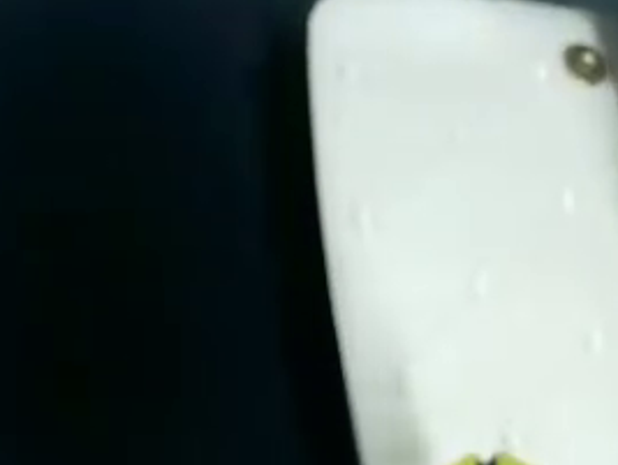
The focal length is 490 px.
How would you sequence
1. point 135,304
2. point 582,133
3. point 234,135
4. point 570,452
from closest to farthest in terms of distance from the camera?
1. point 570,452
2. point 582,133
3. point 135,304
4. point 234,135

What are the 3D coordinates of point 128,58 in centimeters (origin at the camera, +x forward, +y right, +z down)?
(18.9, -8.0, -7.0)

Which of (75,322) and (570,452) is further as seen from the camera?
(75,322)

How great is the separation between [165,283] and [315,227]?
0.063 m

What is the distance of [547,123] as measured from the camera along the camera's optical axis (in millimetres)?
147

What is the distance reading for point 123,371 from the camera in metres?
0.163

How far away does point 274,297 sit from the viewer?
18.4 cm

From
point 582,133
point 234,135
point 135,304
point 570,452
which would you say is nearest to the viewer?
point 570,452

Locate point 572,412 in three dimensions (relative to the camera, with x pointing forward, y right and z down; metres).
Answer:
(0.128, 0.078, 0.056)

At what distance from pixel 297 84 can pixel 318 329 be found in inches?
4.03

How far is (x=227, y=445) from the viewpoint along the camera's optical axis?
0.544 ft

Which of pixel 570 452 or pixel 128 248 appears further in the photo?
pixel 128 248

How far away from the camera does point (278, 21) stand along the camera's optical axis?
0.696ft

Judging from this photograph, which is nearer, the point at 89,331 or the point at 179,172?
the point at 89,331

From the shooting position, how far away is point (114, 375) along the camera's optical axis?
0.161 meters

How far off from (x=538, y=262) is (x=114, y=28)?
19.2 centimetres

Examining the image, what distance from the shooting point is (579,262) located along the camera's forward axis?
0.138 meters

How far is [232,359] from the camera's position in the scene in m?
0.175

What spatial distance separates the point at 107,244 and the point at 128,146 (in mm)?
37

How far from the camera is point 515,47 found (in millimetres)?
152

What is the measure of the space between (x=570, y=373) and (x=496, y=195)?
61 millimetres

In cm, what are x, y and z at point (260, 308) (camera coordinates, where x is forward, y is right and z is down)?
(18.2, -1.9, 2.7)

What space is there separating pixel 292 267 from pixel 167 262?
48 millimetres
